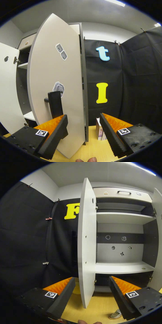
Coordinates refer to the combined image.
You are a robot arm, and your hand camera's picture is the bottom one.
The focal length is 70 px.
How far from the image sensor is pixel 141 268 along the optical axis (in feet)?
1.295

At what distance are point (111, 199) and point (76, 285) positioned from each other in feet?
3.462

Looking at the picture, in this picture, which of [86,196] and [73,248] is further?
[73,248]

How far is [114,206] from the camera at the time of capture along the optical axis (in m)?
0.594

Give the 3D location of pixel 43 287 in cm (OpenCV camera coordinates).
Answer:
(-62.3, 75.8, 78.6)

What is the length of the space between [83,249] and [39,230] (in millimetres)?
908

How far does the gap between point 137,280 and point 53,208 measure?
65.50 inches

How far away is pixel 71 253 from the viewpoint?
1.044 meters

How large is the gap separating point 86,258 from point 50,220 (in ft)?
3.435

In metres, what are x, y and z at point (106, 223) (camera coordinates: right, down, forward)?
(0.263, -0.241, 0.705)

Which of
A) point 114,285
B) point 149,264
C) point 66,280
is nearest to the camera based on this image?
point 114,285

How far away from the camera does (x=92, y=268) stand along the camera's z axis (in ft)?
1.218

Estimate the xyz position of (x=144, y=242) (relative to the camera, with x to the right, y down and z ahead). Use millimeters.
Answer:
(668, -16, 551)

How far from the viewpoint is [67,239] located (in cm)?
105.0

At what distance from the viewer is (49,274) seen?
3.274ft

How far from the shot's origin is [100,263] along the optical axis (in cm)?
66.7

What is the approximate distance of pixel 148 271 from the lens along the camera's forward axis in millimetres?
323

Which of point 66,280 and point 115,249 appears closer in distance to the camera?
point 66,280

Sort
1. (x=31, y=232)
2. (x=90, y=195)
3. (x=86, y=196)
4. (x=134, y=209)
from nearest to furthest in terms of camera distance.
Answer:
1. (x=86, y=196)
2. (x=90, y=195)
3. (x=134, y=209)
4. (x=31, y=232)

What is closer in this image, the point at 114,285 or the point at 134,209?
the point at 114,285

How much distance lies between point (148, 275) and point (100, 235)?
671 millimetres

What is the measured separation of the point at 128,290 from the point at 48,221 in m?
1.232

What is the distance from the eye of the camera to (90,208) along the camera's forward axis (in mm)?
301
